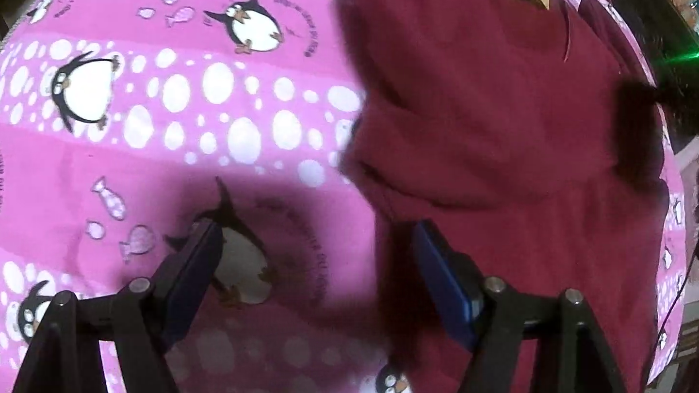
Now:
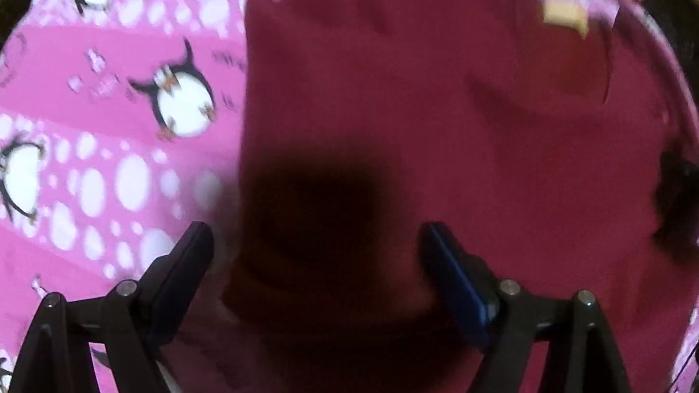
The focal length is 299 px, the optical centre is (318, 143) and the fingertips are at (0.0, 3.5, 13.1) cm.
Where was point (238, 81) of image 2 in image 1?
[297, 19]
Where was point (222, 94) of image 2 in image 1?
[286, 26]
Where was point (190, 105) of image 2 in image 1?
[262, 31]
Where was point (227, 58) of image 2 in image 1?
[285, 3]
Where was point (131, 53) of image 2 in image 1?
out of view
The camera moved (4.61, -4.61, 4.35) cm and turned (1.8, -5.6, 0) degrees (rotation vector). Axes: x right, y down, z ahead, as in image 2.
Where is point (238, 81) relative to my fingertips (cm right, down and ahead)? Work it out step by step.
Match in image 1: (297, 19)
Lens distortion: small
Corrected for the turn = (297, 19) rotated by (-1.8, 5.6, 0) degrees = (326, 30)
Disparity in x = 326 - 238 = 88 px
Pixels from centre = 326 - 318 = 8 px
Depth = (focal length * move right - pixels from centre * move ahead) / disparity = (299 * 4.61 - 8 * 4.35) / 88 = (1378.39 - 34.8) / 88 = 1343.59 / 88 = 15.3 cm
Right of the camera ~ -4.2 cm
Down from the camera ~ -3.3 cm
From the fingertips = (right, down, depth) - fingertips = (-4.2, -3.3, 15.3) - (0.0, 3.5, 13.1) = (-4.2, -6.8, 2.2) cm
Between the fingers? no
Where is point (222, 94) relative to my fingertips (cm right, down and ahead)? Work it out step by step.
Match in image 1: (286, 26)
Lens distortion: small
Corrected for the turn = (286, 26) rotated by (-1.8, 5.6, 0) degrees = (316, 37)
Disparity in x = 316 - 222 = 94 px
Pixels from centre = 316 - 318 = -2 px
Depth = (focal length * move right - pixels from centre * move ahead) / disparity = (299 * 4.61 - (-2) * 4.35) / 94 = (1378.39 - (-8.7)) / 94 = 1387.09 / 94 = 14.8 cm
Right of the camera ~ -5.0 cm
Down from the camera ~ -2.5 cm
From the fingertips = (right, down, depth) - fingertips = (-5.0, -2.5, 14.8) - (0.0, 3.5, 13.1) = (-5.0, -6.0, 1.7) cm
Between the fingers? no
